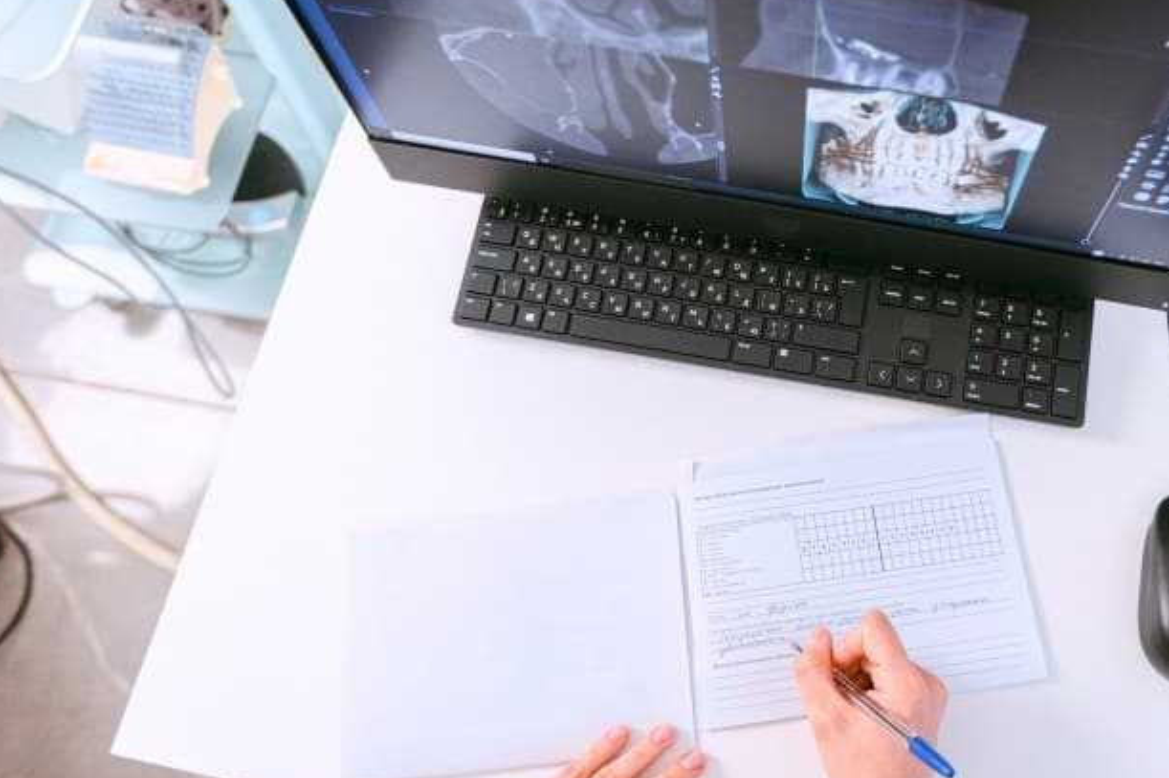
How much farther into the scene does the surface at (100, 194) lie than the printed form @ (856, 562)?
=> approx. 36.6 centimetres
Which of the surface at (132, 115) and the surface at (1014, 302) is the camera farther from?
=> the surface at (132, 115)
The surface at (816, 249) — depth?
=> approx. 98.0 centimetres
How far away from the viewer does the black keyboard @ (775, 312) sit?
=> approx. 98.7 centimetres
